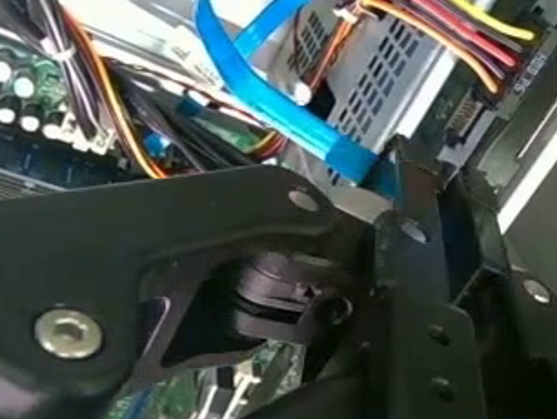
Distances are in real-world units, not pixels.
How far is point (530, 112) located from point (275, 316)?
0.106m

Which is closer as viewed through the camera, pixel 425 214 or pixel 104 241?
pixel 104 241

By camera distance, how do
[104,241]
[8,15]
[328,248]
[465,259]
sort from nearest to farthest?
[104,241] → [328,248] → [465,259] → [8,15]

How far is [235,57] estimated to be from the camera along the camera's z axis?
167mm

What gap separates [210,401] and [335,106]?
0.152 meters

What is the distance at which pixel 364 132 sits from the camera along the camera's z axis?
0.696 feet

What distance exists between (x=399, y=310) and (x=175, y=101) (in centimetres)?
20.2

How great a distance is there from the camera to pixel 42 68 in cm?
30.4

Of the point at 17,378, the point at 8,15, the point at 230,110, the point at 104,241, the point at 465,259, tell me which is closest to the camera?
the point at 17,378

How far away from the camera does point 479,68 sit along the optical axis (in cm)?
17.1

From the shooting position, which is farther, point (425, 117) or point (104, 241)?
point (425, 117)

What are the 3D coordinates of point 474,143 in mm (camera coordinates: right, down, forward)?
(52, -18, 189)

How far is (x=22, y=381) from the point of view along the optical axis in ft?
0.226

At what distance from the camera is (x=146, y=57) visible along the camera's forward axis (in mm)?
320

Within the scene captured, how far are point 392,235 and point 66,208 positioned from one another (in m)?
0.051

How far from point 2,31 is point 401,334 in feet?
0.837

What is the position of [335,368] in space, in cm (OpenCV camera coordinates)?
(0.8, 2.3, 10.2)

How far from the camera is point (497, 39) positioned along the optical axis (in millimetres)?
167

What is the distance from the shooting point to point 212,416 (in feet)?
1.071

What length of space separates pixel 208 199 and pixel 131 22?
0.752 feet

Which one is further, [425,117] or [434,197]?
[425,117]

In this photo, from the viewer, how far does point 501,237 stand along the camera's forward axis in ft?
0.460

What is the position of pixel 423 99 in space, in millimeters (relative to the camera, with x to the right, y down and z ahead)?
(38, -29, 186)
